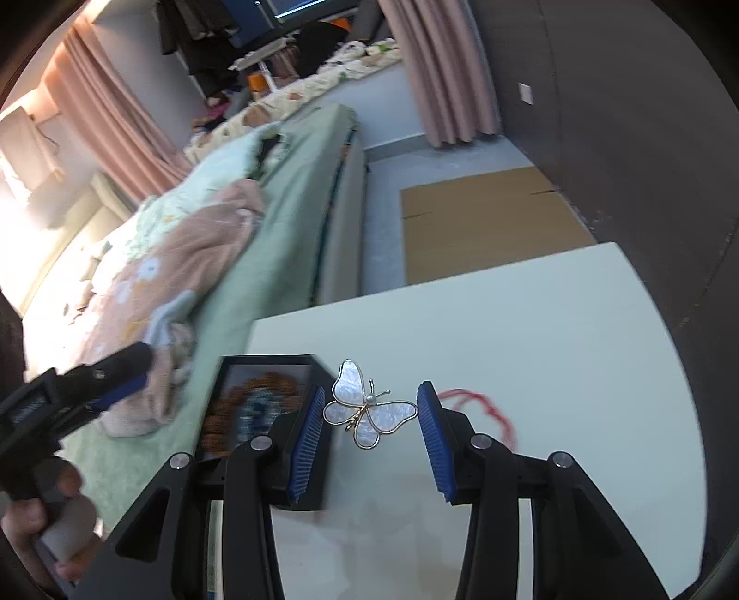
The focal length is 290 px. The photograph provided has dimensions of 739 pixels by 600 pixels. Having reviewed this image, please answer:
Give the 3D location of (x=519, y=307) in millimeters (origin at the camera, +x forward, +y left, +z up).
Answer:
(231, -136, 8)

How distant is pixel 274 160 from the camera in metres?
0.753

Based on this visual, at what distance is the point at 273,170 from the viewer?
2.375 feet

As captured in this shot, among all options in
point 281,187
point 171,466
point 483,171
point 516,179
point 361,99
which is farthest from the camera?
point 361,99

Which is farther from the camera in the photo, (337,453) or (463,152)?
(463,152)

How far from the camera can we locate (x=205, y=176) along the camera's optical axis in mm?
711

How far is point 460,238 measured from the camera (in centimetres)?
93.8

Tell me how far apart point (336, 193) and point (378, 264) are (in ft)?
0.964

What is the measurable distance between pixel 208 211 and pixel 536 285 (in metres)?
0.598

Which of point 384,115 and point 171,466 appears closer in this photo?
point 171,466

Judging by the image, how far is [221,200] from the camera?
0.539 meters

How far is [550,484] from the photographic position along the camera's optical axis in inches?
2.12

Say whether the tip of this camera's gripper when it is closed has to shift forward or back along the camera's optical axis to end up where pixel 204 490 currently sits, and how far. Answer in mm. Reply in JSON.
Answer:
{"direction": "back", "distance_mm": 71}

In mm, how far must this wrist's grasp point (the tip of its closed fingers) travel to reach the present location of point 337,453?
121

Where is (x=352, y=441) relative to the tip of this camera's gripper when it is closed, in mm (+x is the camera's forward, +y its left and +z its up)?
(90, 15, -68)

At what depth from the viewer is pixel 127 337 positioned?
0.329 m

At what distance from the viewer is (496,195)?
1007mm

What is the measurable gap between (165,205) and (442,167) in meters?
1.301

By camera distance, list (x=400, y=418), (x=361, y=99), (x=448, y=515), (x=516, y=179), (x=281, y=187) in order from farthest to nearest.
(x=361, y=99) → (x=516, y=179) → (x=281, y=187) → (x=448, y=515) → (x=400, y=418)

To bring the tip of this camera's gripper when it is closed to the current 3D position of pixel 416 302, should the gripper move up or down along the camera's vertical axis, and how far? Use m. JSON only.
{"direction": "up", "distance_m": 0.050}

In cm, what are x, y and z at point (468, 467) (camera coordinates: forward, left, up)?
(6.7, -2.7, -4.1)

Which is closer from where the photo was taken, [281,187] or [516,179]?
[281,187]

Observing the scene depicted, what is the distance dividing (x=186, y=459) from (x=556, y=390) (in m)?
0.230

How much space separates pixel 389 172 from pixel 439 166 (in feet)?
0.920

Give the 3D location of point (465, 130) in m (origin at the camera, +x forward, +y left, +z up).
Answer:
(1.223, -0.516, 0.994)

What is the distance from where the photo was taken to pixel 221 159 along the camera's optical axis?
721 millimetres
